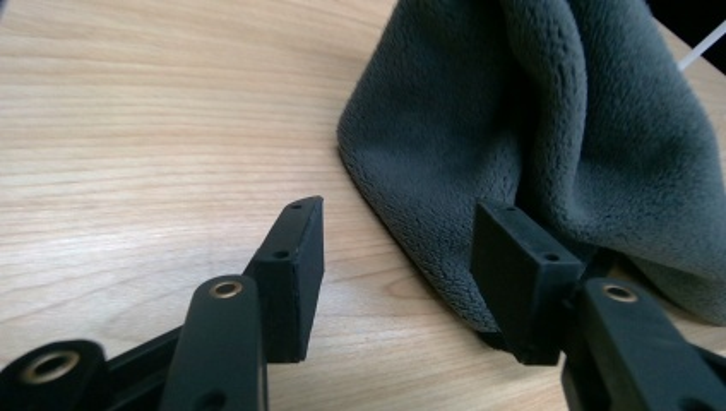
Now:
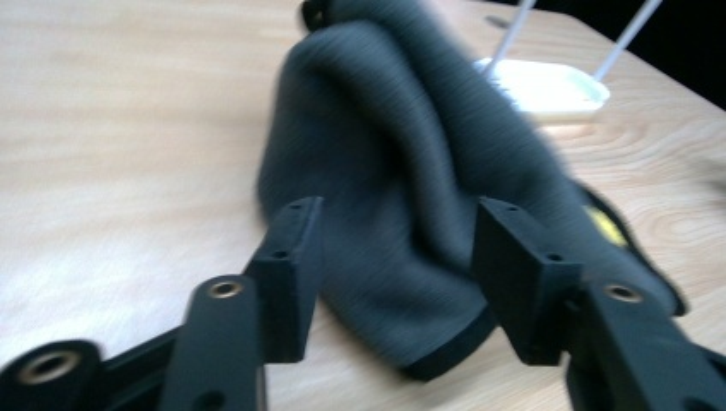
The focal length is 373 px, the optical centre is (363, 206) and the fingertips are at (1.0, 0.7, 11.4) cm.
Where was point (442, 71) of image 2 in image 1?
[608, 3]
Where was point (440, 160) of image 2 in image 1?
[578, 110]
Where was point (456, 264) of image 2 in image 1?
[565, 231]
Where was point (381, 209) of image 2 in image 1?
[492, 156]
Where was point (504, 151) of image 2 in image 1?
[652, 110]
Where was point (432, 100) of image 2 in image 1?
[584, 39]
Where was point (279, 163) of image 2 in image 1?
[374, 96]
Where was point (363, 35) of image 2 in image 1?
out of view
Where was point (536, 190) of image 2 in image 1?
[677, 162]
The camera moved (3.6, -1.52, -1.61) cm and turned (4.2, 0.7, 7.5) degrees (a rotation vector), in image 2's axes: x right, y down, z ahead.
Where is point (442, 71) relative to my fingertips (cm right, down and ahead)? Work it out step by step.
Match in image 1: (608, 3)
Lens distortion: small
Corrected for the turn = (608, 3) rotated by (-4.2, -0.7, -7.5) degrees = (567, 10)
Parallax in x = 567 - 442 = 125 px
Pixels from centre = 567 - 363 = 204 px
Depth = (focal length * move right - pixels from centre * move ahead) / parallax = (373 * 3.6 - 204 * (-1.61)) / 125 = (1342.8 - (-328.44)) / 125 = 1671.24 / 125 = 13.4 cm
Right of the camera = (x - centre x) * depth / focal length = (442 - 363) * 13.4 / 373 = 2.8 cm
Down from the camera = (y - centre y) * depth / focal length = (71 - 206) * 13.4 / 373 = -4.8 cm
Offset = (right, down, depth) - fingertips = (2.8, -4.8, 13.4) - (1.0, 0.7, 11.4) = (1.8, -5.5, 2.0) cm
Between the fingers? no
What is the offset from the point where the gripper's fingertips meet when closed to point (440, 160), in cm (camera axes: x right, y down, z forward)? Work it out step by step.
Match in image 1: (578, 110)
Lens distortion: small
Corrected for the turn = (578, 110) rotated by (-4.2, -0.7, -7.5) degrees = (556, 113)
Parallax in x = 556 - 440 = 116 px
Pixels from centre = 556 - 363 = 193 px
Depth = (focal length * move right - pixels from centre * move ahead) / parallax = (373 * 3.6 - 193 * (-1.61)) / 116 = (1342.8 - (-310.73)) / 116 = 1653.53 / 116 = 14.3 cm
Right of the camera = (x - centre x) * depth / focal length = (440 - 363) * 14.3 / 373 = 3.0 cm
Down from the camera = (y - centre y) * depth / focal length = (160 - 206) * 14.3 / 373 = -1.8 cm
Offset = (right, down, depth) - fingertips = (3.0, -1.8, 14.3) - (1.0, 0.7, 11.4) = (2.0, -2.5, 2.9) cm
Between the fingers? no
